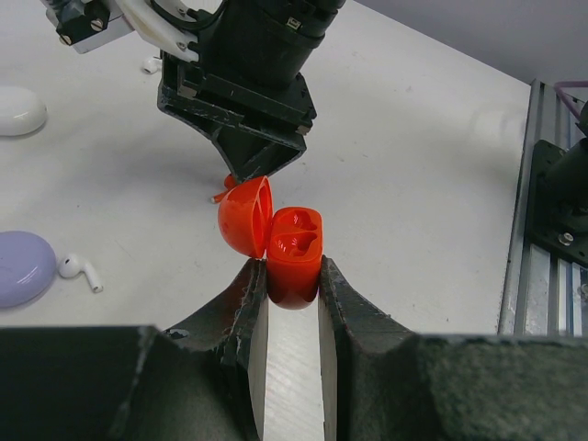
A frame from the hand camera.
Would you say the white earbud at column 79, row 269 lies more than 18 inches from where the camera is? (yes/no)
no
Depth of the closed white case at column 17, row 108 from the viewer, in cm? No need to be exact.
The closed white case at column 17, row 108 sits about 29 centimeters away.
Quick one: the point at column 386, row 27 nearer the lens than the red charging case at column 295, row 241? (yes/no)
no
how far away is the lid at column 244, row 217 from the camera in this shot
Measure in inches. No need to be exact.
It's 5 inches away.
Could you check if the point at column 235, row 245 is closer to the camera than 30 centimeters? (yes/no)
yes
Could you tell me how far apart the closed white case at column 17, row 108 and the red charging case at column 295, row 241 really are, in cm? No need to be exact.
Around 29 centimeters.
